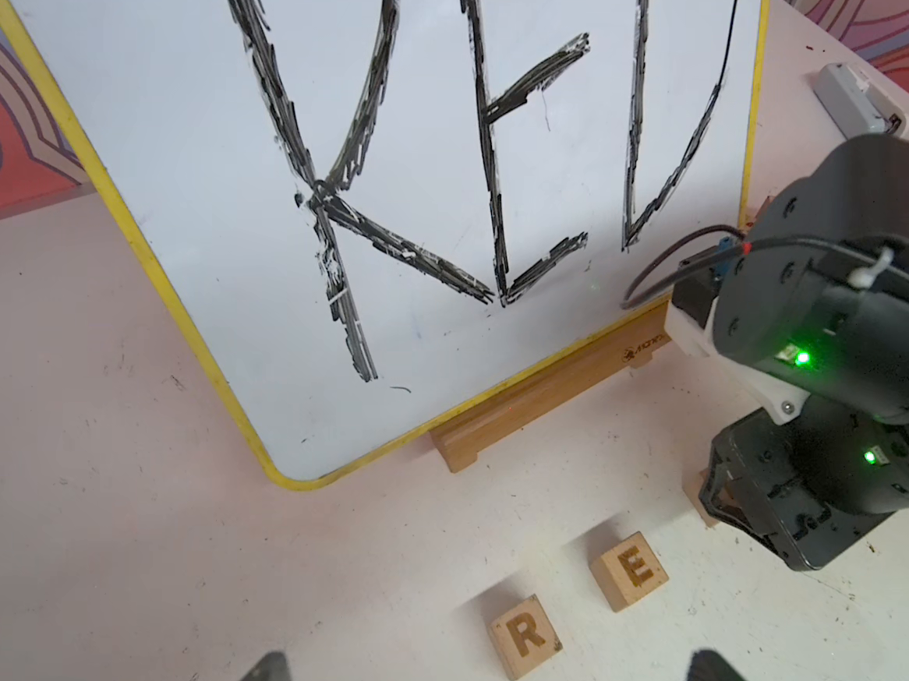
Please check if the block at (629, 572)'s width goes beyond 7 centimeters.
no
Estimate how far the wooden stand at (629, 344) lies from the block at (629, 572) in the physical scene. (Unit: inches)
5.3 inches
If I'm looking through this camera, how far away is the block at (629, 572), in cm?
31.1 centimeters
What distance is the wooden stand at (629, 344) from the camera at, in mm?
349 millimeters
